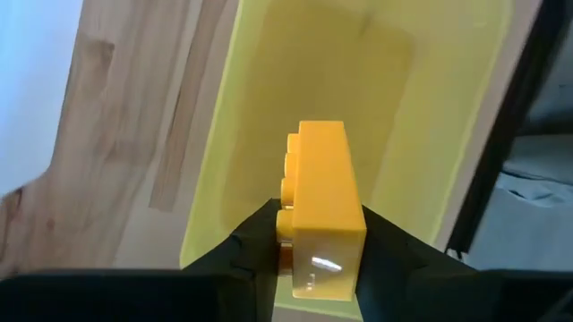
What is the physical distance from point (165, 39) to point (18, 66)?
9.0 centimetres

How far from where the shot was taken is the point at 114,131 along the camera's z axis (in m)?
0.191

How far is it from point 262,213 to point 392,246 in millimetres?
40

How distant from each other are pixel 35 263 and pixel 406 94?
28.6cm

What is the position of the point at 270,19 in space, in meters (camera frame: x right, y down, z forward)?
(-0.012, -0.097, 0.194)

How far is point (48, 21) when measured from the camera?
176 mm

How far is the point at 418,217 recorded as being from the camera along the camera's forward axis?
0.229 m

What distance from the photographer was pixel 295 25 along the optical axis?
0.196 meters

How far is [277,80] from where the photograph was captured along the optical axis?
20.0cm

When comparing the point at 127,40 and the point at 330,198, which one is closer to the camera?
the point at 330,198

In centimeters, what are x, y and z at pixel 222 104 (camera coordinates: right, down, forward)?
(-4.5, -4.1, 19.9)

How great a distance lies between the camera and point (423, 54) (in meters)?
0.211

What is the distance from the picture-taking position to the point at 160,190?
0.203 metres

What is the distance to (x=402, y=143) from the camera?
0.217m

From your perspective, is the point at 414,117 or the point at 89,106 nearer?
the point at 89,106

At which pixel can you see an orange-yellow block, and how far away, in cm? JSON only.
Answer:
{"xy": [323, 197], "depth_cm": 8.6}

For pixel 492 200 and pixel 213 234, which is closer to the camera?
pixel 213 234

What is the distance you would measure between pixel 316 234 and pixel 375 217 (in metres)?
0.022
